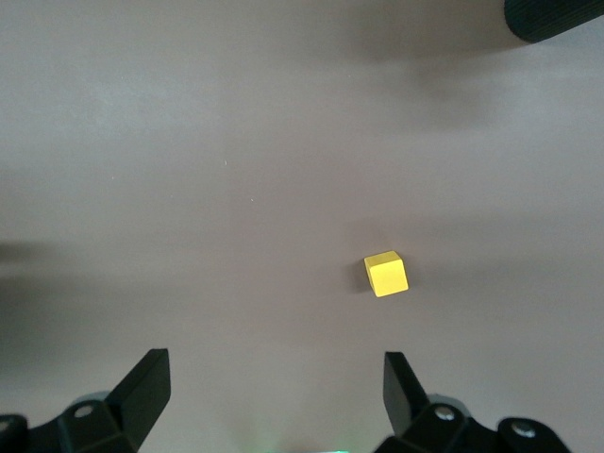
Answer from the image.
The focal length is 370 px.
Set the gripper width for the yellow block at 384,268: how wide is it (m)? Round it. 0.05
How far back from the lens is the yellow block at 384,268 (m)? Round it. 0.52
